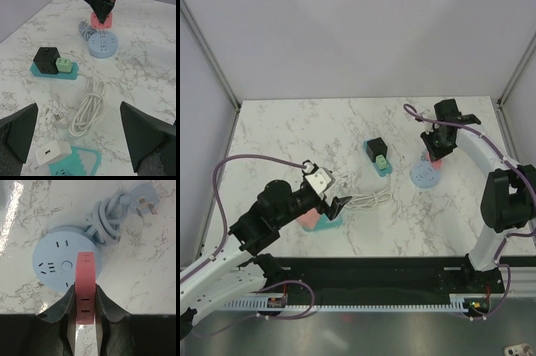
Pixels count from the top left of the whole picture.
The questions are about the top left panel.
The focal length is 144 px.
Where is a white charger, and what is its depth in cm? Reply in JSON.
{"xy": [53, 153], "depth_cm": 27.8}
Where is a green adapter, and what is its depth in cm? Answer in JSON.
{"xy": [64, 65], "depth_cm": 41.0}
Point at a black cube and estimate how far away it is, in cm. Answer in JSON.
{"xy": [45, 60], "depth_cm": 40.4}
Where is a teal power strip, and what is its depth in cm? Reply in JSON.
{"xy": [83, 162], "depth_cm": 30.5}
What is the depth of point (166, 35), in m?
0.499
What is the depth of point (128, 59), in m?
0.474
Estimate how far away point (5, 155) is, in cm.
8.5
